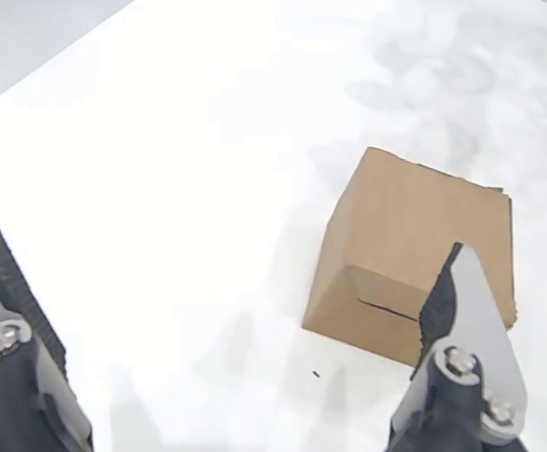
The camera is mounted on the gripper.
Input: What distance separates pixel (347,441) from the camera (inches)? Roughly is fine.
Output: 9 inches
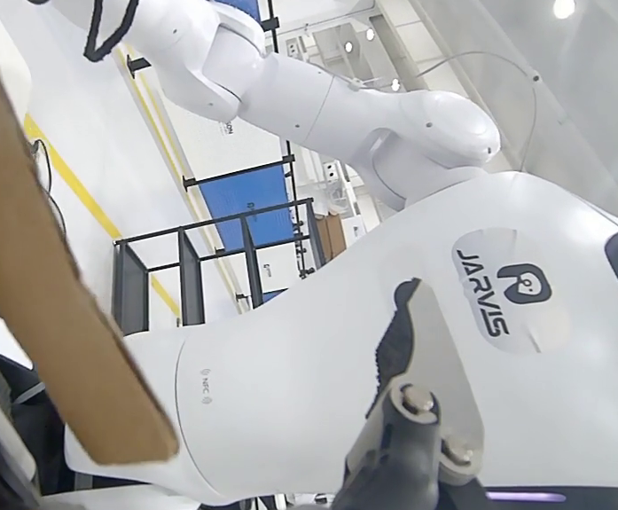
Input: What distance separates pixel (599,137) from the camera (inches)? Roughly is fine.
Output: 156 inches
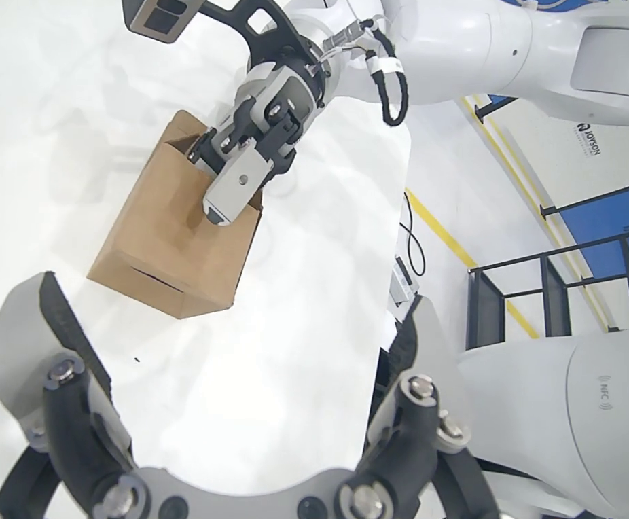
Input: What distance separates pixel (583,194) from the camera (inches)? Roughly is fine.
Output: 141 inches
